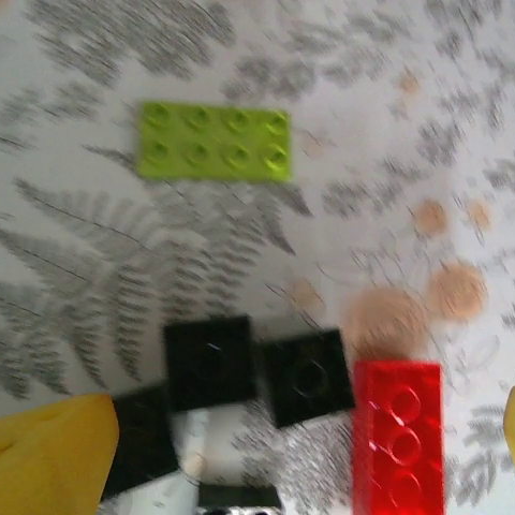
<question>Which side of the black square brick near (210,372) are the jaws on in the picture, left or right?
(a) left
(b) right</question>
<answer>(b)</answer>
<question>As seen in this image, should the gripper go down or up to get clear of the lime oblong brick near (189,140)?
(a) up
(b) down</question>
<answer>(b)</answer>
<question>To back the gripper away from the lime oblong brick near (189,140) along the image's horizontal axis, should it move left or right?
(a) left
(b) right</question>
<answer>(b)</answer>
